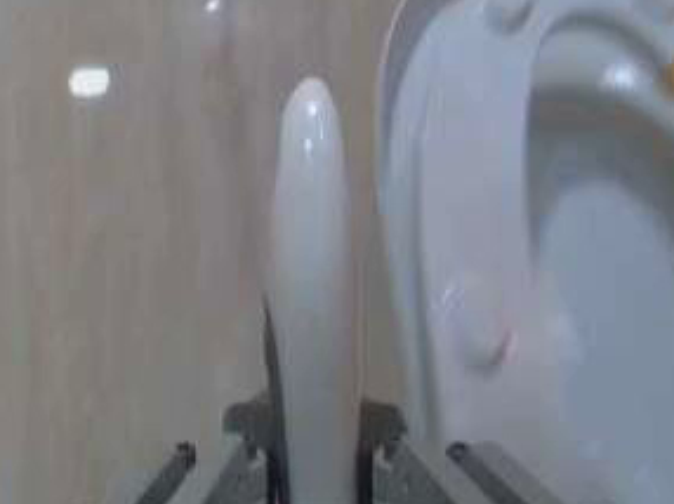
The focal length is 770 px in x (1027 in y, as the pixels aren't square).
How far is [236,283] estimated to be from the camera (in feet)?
2.662

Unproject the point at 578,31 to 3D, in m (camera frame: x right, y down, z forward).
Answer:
(0.184, -0.127, 0.596)

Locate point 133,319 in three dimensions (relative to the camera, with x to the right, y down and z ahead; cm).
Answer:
(-20.9, 5.1, 77.3)

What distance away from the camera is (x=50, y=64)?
796 mm

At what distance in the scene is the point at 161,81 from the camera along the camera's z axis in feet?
2.701

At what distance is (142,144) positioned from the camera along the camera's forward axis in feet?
2.647

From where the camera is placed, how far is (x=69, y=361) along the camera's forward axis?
0.750m

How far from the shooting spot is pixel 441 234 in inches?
18.33

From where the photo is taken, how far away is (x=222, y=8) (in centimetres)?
85.6

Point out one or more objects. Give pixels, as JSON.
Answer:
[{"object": "toilet brush", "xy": [312, 295]}]

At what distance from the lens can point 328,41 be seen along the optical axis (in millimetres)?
896

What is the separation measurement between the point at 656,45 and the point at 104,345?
540 millimetres
